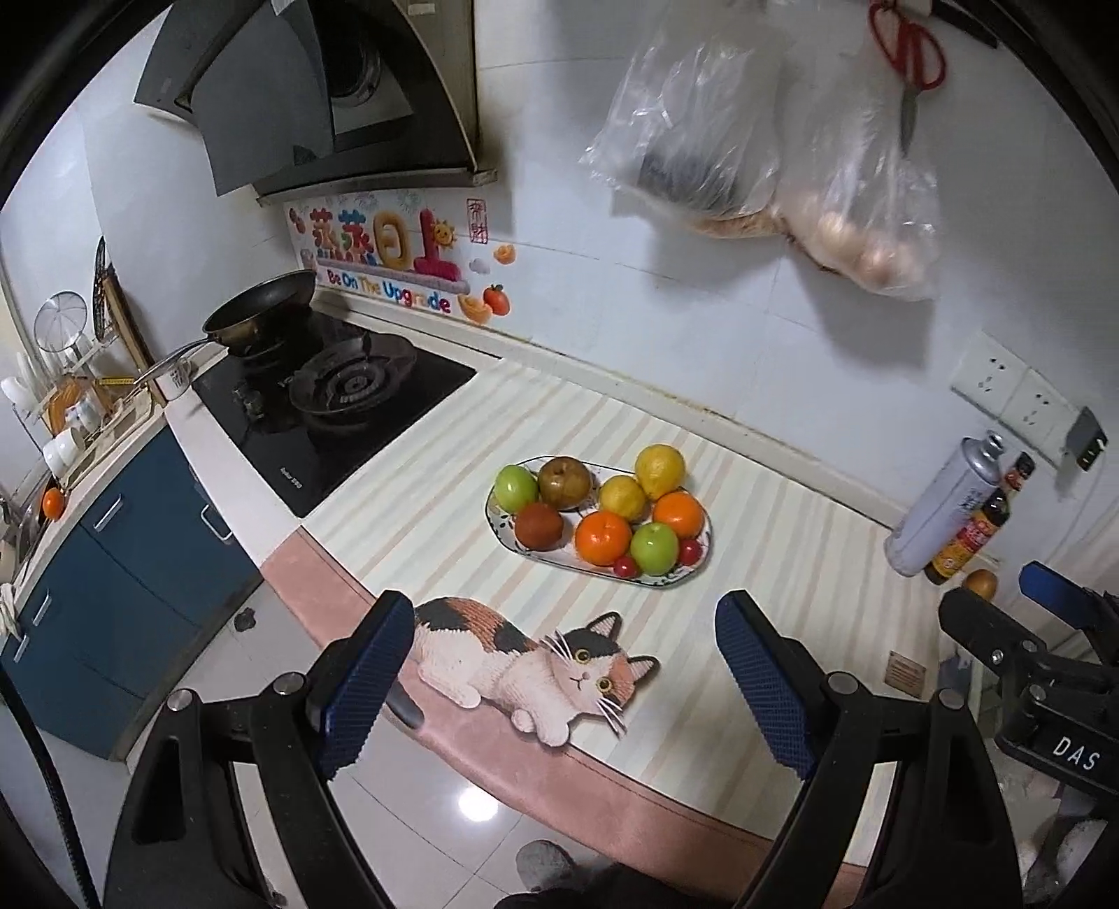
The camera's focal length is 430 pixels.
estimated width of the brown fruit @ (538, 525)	56 mm.
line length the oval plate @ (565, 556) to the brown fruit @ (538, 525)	54 mm.
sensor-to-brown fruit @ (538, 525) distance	471 mm.
